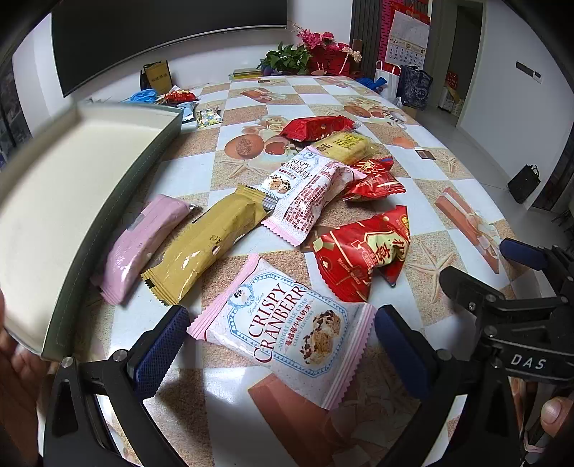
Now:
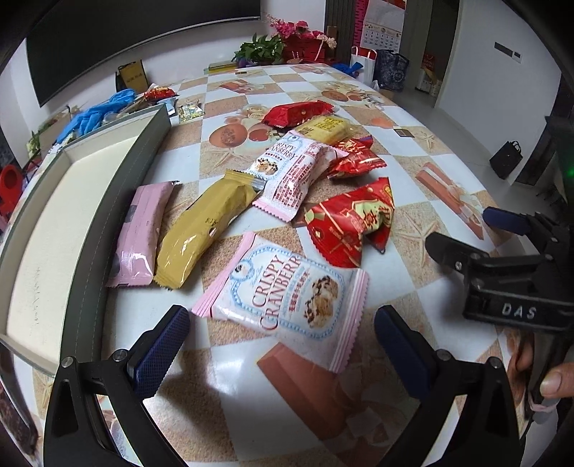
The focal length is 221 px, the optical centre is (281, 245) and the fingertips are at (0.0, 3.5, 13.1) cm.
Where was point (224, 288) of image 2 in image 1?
[221, 313]
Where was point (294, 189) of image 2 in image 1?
[306, 211]
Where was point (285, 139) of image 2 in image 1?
[300, 156]
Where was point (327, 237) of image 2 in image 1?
[335, 268]
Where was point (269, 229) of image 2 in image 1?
[276, 251]
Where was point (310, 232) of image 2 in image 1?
[318, 261]
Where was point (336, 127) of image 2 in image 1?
[356, 145]
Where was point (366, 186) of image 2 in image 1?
[382, 214]
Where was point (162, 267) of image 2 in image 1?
[161, 280]
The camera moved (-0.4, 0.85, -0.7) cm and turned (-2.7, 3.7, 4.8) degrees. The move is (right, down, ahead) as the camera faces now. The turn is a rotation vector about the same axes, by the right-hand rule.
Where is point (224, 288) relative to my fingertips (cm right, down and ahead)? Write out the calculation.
Match in image 1: (221, 313)
Lens distortion: too large to triangulate
Depth: about 10.3 cm
Right of the camera: about -2.8 cm
Down from the camera: about 2.1 cm
From the fingertips = (right, down, depth) - fingertips = (-2.8, 2.1, 10.3) - (0.0, 3.5, 13.1) = (-2.8, -1.4, -2.8) cm
Would the fingertips close on that exact spot? no
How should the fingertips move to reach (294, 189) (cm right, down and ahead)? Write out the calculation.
Match in image 1: (306, 211)
Lens distortion: too large to triangulate
Depth: about 14.0 cm
Right of the camera = (x - centre x) * depth / focal length = (294 - 281) * 14.0 / 221 = 0.8 cm
Down from the camera = (y - centre y) * depth / focal length = (189 - 245) * 14.0 / 221 = -3.5 cm
From the fingertips = (right, down, depth) - fingertips = (0.8, -3.5, 14.0) - (0.0, 3.5, 13.1) = (0.8, -7.0, 0.9) cm
Would the fingertips close on that exact spot? no
